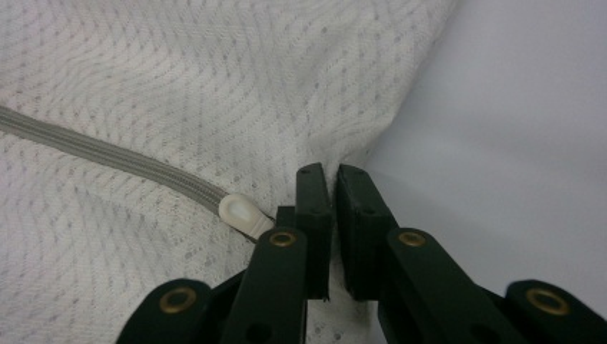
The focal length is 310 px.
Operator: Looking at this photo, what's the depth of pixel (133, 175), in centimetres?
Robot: 14.3 cm
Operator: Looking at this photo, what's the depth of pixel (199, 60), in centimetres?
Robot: 13.4 cm
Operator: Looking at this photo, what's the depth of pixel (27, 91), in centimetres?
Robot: 14.9 cm
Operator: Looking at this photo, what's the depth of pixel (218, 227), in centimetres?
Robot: 12.8 cm
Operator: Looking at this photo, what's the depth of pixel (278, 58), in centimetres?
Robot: 12.9 cm
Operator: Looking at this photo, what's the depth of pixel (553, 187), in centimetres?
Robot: 13.3 cm
